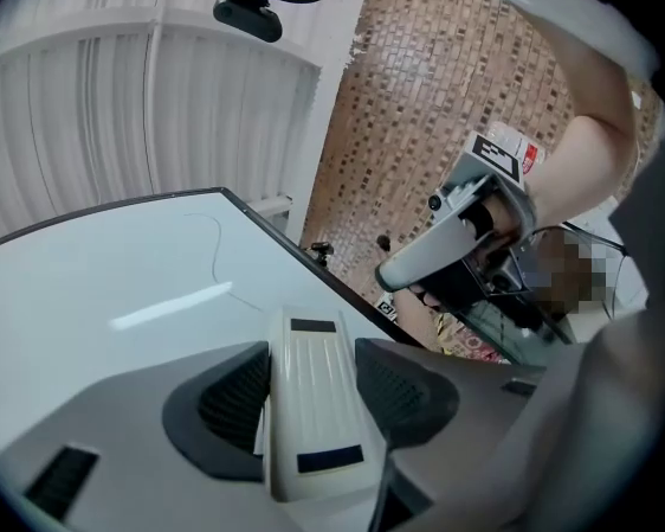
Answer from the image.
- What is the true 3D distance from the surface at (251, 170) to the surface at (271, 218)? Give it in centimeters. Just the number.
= 80.4
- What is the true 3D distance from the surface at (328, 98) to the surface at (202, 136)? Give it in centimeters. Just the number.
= 121.2
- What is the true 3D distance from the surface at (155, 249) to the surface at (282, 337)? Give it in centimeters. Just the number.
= 21.1
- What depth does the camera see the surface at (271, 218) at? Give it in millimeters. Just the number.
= 2373
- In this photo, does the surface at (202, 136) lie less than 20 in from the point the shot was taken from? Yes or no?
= No
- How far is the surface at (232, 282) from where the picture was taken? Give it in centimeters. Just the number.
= 17.9
